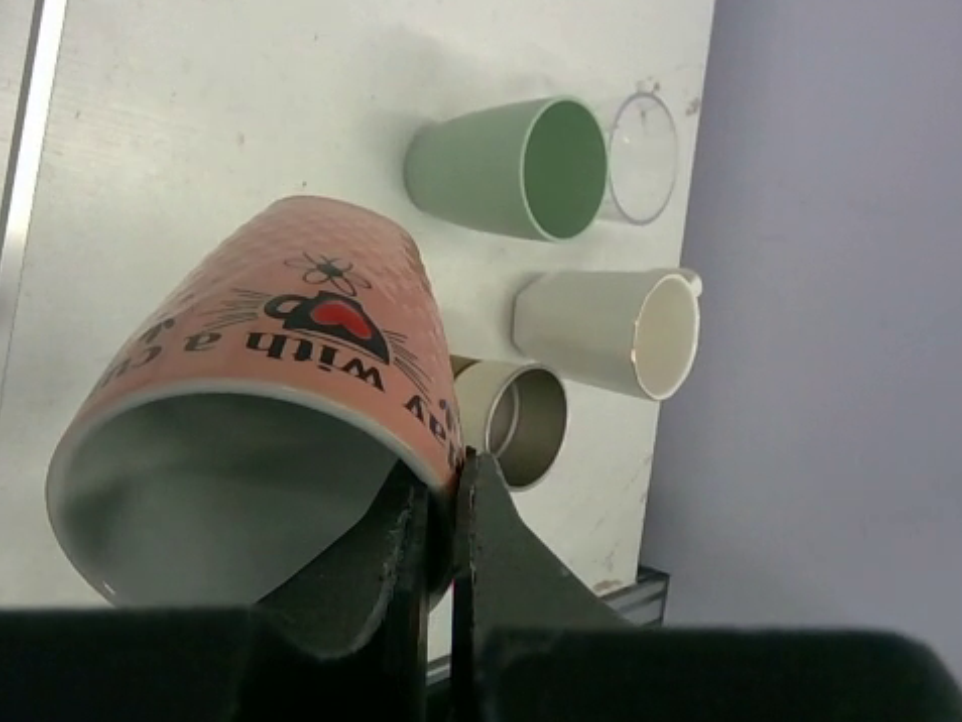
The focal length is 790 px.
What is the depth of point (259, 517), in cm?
17.0
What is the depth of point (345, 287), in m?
0.147
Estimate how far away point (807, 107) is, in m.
0.711
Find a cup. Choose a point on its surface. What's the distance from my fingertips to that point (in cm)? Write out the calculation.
Where the fingertips would meet: at (444, 513), depth ≈ 14.8 cm
Cup: at (618, 331), depth ≈ 49.6 cm
Forward = object depth − fingertip depth = 49.6 − 14.8 = 34.8 cm
Right of the fingertips ≈ 9.0 cm
Down from the fingertips ≈ -5.7 cm
Total distance = √(forward² + right² + down²) = √(34.8² + 9.0² + (-5.7)²) = 36.4 cm
